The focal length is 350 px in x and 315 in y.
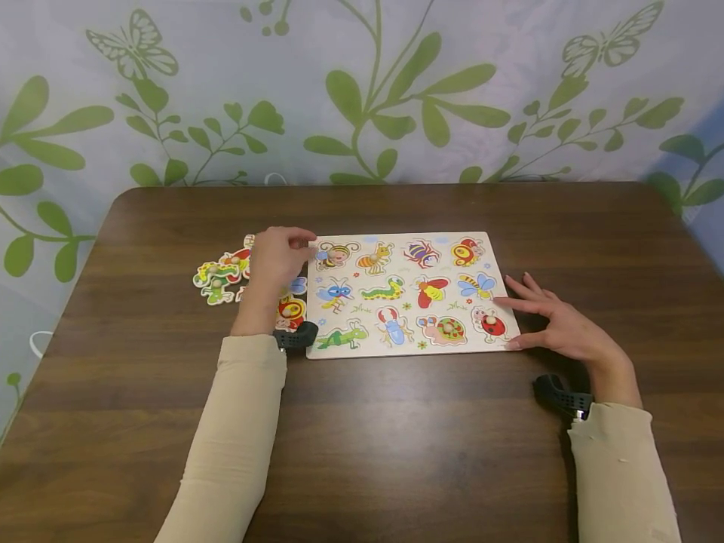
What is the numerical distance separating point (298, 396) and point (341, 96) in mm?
459

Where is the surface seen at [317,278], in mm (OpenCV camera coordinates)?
(-69, 13, 540)

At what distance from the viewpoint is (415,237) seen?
23.25 inches

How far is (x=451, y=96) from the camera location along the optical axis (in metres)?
0.51

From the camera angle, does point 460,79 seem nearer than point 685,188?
Yes

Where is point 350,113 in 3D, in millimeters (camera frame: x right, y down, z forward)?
(-18, -262, 531)

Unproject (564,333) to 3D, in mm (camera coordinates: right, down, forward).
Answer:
(247, 84, 436)

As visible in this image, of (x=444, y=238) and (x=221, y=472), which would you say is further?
(x=444, y=238)

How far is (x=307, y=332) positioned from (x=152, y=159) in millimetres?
475

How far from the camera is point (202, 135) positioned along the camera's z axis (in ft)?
1.86

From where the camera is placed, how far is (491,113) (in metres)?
0.53

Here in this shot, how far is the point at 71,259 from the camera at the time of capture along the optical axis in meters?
0.56

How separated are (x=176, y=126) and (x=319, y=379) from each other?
481 mm

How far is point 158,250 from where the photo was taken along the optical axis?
1.847 ft

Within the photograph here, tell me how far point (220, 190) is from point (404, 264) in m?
0.38

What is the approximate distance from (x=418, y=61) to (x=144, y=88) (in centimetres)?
38.5

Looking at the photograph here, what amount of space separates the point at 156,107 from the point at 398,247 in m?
0.43

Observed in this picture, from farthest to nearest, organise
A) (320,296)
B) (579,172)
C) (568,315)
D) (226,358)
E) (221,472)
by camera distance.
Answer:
(579,172)
(320,296)
(568,315)
(226,358)
(221,472)

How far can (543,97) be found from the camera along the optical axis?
20.78 inches

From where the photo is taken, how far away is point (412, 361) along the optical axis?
0.48 m

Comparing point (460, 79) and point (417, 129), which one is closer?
point (460, 79)

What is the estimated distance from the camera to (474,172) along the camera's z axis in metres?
0.65

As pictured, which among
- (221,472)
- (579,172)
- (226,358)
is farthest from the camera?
(579,172)
